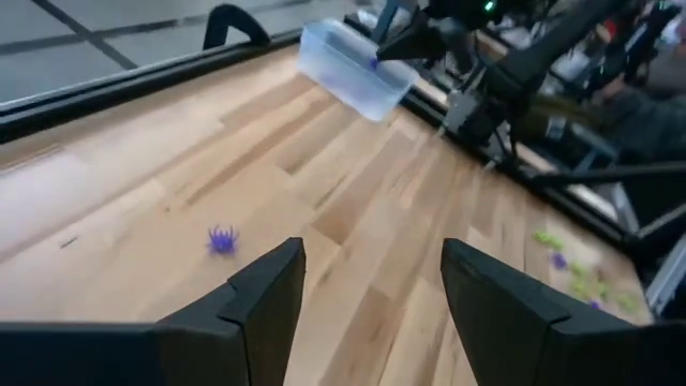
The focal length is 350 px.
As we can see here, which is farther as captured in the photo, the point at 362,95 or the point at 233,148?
the point at 362,95

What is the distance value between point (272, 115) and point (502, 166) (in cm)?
41.9

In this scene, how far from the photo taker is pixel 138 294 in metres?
0.247

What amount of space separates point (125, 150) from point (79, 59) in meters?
1.762

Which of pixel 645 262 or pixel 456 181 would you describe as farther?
pixel 645 262

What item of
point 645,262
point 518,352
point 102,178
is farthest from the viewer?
point 645,262

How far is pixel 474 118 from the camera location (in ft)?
2.023

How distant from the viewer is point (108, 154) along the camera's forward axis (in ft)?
1.032

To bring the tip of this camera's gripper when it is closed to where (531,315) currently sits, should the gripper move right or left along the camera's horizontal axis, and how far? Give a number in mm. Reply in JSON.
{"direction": "right", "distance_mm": 25}

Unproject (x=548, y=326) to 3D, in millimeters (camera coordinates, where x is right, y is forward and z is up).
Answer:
(36, 60, -23)

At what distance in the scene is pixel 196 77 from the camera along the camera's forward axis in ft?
1.465

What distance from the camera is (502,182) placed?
24.06 inches

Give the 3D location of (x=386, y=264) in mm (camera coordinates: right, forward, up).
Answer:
(44, 369, -73)

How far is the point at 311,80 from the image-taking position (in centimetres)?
56.7

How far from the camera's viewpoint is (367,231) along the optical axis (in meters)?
0.389

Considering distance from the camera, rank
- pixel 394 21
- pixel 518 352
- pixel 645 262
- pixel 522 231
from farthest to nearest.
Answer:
pixel 394 21
pixel 645 262
pixel 522 231
pixel 518 352

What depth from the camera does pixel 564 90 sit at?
5.315ft

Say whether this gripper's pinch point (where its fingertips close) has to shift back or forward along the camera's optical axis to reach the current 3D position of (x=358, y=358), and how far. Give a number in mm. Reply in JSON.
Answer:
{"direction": "forward", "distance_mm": 175}

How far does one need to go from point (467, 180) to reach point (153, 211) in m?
0.454

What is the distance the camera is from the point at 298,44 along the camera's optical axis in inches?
25.08

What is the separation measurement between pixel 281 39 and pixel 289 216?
1.245ft

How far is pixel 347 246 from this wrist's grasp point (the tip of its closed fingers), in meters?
0.256

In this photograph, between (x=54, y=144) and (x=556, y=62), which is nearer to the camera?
(x=54, y=144)

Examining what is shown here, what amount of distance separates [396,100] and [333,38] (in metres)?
0.195

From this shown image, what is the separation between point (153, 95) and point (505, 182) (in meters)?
0.558

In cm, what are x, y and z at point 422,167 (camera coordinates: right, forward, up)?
(11.9, 53.2, 4.3)

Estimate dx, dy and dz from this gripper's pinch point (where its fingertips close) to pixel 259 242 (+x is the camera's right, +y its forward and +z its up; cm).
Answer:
(-8.9, 21.1, -2.4)
